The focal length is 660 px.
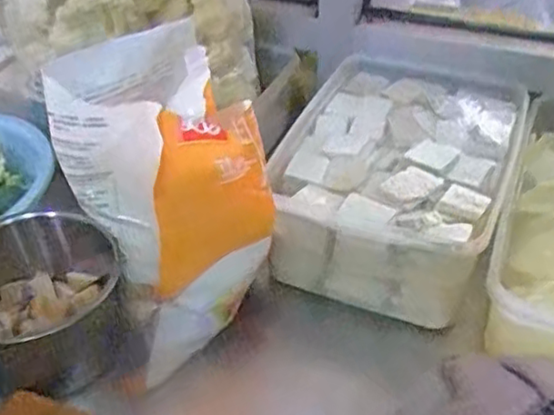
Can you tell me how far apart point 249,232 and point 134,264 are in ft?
0.301

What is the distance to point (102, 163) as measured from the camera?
0.456m

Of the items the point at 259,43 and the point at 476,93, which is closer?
the point at 476,93

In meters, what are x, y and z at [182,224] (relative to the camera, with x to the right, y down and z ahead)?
(-0.071, 0.013, 0.497)

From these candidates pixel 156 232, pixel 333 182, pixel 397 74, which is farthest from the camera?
pixel 397 74

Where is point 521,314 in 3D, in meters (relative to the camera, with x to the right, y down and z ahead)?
(0.174, 0.077, 0.479)

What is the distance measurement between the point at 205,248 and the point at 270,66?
31.3 centimetres

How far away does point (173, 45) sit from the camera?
48.7 centimetres

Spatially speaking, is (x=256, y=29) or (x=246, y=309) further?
(x=256, y=29)

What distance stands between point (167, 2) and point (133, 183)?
0.225 m

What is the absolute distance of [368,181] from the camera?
55.6 cm

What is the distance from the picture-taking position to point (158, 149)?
1.488ft

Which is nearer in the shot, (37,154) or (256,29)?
(37,154)

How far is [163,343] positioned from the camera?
52.3 centimetres

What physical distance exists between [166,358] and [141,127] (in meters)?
0.197

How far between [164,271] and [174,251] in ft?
0.062

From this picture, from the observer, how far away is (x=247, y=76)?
69.3 centimetres

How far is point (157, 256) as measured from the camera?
504mm

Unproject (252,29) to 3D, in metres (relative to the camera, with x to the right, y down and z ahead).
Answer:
(-0.026, -0.190, 0.706)

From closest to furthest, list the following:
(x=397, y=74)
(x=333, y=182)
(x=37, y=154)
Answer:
(x=333, y=182) → (x=37, y=154) → (x=397, y=74)

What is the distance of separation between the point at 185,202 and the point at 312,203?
108mm

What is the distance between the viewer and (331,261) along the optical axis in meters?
0.545

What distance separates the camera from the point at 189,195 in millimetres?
483
